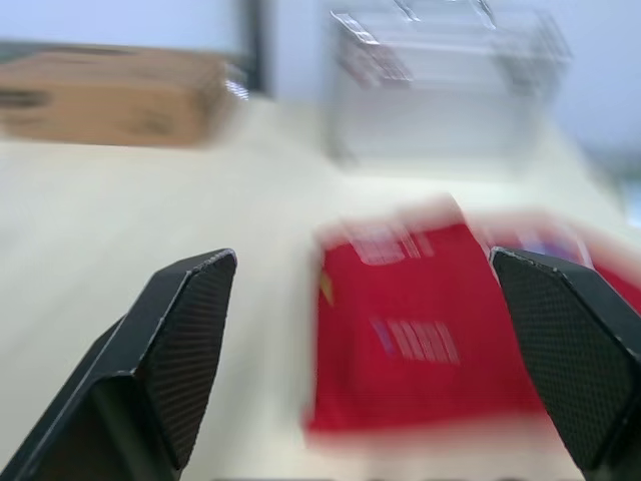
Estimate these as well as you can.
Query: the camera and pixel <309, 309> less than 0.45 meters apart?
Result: Yes.
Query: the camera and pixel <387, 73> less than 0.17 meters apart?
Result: No.
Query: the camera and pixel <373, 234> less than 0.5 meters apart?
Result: Yes.
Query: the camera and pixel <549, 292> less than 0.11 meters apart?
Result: Yes.
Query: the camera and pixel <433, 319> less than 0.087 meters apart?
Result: No.
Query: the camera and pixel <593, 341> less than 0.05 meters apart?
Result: No.
